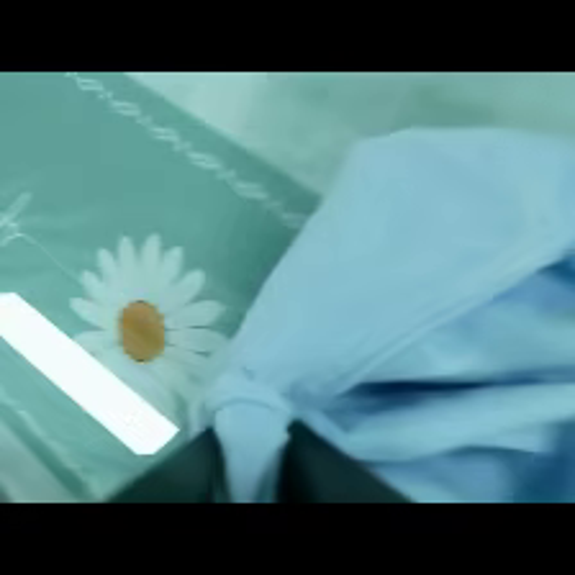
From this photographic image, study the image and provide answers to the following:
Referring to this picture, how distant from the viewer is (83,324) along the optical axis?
1.387ft

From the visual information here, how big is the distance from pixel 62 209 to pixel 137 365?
0.421 ft

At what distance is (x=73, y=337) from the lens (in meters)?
0.428

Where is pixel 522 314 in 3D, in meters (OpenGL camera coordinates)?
(0.122, 0.002, -0.263)

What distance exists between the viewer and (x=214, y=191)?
36.8cm

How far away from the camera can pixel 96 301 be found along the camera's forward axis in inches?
16.36

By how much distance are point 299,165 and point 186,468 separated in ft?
0.780

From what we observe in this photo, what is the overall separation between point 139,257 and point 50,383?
12.6cm

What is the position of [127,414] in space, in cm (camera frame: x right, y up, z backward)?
(-8.5, -6.6, -40.6)

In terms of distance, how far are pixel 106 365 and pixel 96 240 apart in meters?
0.089

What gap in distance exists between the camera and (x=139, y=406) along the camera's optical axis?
15.75 inches

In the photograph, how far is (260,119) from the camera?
35.4 cm

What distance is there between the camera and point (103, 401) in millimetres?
416

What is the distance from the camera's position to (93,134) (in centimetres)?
40.9

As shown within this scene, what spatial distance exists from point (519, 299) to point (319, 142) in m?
0.143

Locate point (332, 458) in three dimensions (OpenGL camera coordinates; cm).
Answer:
(2.2, -3.7, -15.8)

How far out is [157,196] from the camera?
38.6 cm

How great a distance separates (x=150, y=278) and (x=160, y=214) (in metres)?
0.043
